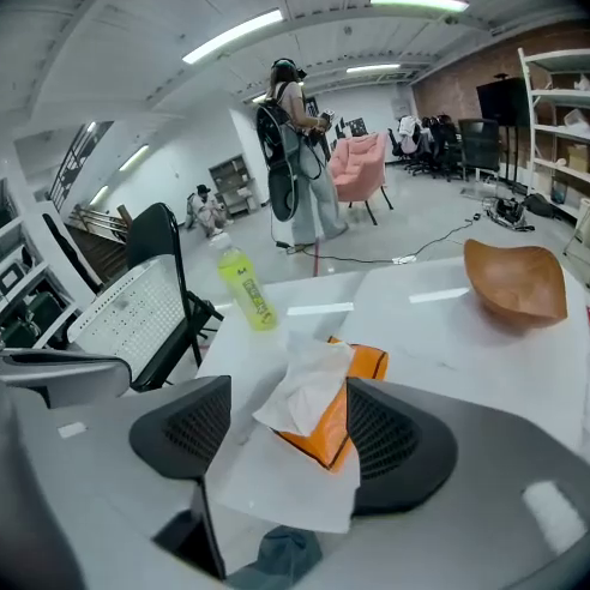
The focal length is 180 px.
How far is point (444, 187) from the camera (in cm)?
196.1
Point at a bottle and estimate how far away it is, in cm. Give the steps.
Position in the image: (234, 266)
Endpoints: (229, 289), (255, 276)
Size in the image = √((255 − 229)² + (289 − 276)²) = 29 px
Real size ≈ 5.2 cm
Distance = focal length × real size / size in the image = 180 × 5.2 / 29 = 32.3 cm
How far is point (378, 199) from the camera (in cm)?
215.1
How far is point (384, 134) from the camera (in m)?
1.369
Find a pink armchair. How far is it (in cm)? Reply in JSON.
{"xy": [367, 178], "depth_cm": 140.4}
